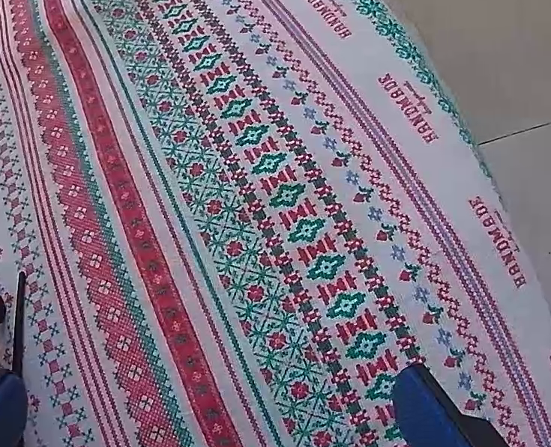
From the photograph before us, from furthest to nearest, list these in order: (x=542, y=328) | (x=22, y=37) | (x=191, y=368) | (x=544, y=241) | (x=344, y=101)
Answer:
(x=544, y=241), (x=22, y=37), (x=344, y=101), (x=191, y=368), (x=542, y=328)

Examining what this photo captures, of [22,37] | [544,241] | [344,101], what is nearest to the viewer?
[344,101]

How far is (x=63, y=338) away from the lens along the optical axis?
8.07 inches

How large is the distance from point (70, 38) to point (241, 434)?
0.847 feet

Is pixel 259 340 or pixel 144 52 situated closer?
pixel 259 340

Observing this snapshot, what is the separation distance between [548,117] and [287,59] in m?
0.385

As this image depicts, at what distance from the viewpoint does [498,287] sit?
0.551 feet

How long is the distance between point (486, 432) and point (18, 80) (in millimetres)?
320

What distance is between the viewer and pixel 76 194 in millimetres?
231

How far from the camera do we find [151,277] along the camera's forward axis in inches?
8.10

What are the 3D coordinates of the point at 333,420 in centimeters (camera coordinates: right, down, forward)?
(2.5, 7.6, 16.9)

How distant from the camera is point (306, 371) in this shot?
0.177 m

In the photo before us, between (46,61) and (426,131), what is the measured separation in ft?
0.784

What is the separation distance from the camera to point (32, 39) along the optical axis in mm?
270

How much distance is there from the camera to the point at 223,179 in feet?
0.696

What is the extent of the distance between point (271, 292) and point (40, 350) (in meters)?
0.124

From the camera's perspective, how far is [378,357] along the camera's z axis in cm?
17.2

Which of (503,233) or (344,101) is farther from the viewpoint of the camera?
(344,101)

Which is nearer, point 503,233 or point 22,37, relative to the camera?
point 503,233

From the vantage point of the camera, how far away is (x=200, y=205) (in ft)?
0.694

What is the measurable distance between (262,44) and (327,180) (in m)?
0.087

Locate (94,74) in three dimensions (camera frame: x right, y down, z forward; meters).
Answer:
(-0.107, -0.092, 0.256)

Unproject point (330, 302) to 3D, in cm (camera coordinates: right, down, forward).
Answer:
(2.3, 3.2, 18.4)
